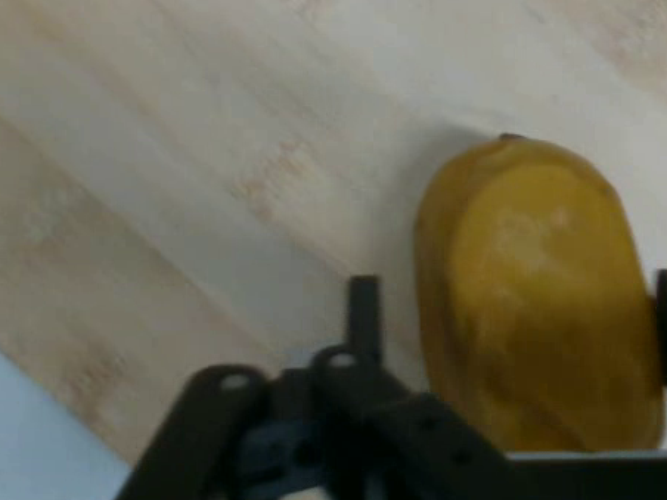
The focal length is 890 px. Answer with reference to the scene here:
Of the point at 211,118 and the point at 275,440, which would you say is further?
the point at 211,118

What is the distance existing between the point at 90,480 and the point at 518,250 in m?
0.119

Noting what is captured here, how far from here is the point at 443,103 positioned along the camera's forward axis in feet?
0.761

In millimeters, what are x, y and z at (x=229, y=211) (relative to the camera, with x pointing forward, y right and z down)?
(228, -26, -10)

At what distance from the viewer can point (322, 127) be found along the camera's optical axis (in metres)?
0.231

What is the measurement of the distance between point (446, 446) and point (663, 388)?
0.086 metres

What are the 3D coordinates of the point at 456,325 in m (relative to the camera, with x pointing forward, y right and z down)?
(0.184, 0.025, 0.016)

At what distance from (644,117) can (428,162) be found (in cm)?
5.9

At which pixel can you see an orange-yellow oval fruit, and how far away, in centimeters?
(534, 286), 18.3 centimeters

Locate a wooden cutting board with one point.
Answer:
(197,80)

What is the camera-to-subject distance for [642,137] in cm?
23.3

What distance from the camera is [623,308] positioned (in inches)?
7.16

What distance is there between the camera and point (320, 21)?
23.2 cm

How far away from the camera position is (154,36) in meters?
0.230

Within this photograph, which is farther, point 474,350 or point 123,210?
point 123,210

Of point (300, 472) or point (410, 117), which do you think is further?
point (410, 117)

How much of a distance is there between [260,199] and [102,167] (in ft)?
0.132

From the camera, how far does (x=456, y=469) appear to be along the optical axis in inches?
4.17

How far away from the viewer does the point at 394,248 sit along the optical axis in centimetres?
22.9
